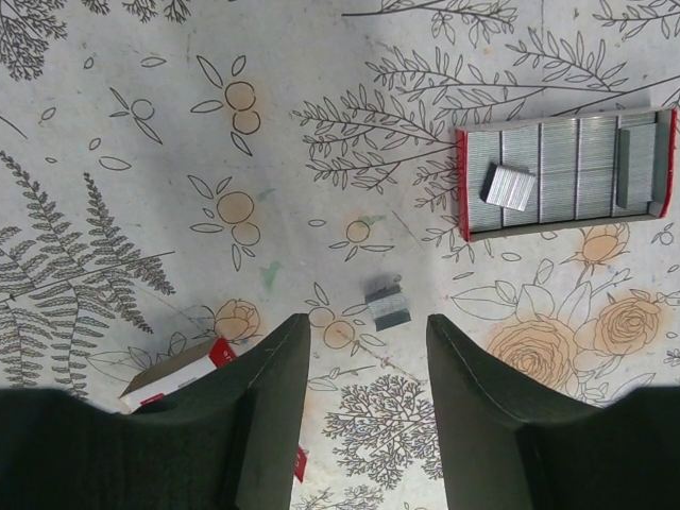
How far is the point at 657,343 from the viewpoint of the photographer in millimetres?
175

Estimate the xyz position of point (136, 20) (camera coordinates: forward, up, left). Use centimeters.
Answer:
(14.3, 7.1, 6.1)

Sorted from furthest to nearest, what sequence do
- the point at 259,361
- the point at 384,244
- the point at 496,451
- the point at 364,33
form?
the point at 384,244 > the point at 364,33 > the point at 259,361 > the point at 496,451

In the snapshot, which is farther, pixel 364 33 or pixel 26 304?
pixel 26 304

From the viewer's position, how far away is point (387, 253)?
0.166 meters

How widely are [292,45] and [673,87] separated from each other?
126 mm

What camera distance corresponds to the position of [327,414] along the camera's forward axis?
190mm

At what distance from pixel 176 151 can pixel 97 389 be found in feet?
0.338

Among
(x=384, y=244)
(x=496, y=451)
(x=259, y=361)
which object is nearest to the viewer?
(x=496, y=451)

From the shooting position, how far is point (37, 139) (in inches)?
6.13

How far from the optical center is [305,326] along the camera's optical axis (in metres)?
0.132

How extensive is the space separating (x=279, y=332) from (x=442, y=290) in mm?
72

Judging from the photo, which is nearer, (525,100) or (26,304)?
(525,100)

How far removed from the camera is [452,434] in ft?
0.316

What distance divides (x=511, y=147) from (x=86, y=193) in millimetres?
143

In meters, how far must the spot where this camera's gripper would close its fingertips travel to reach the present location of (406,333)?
0.034

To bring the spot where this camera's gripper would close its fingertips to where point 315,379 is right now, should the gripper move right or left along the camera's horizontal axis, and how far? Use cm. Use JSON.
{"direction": "left", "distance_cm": 2.0}

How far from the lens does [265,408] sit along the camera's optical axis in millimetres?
82

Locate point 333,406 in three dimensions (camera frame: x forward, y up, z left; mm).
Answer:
(189, -63, 3)

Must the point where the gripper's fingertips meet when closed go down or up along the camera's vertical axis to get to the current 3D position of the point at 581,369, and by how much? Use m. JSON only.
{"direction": "down", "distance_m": 0.027}

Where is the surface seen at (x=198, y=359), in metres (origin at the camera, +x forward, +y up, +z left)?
(0.166, -0.037, 0.050)

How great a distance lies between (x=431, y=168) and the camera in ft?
0.507

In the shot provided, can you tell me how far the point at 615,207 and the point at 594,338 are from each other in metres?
0.057

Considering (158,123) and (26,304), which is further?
(26,304)

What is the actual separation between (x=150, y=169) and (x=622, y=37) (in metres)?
0.160

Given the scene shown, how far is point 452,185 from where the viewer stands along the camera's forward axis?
0.156m

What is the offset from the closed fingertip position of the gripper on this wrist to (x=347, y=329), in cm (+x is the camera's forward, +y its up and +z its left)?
(2.8, -0.9, 0.7)
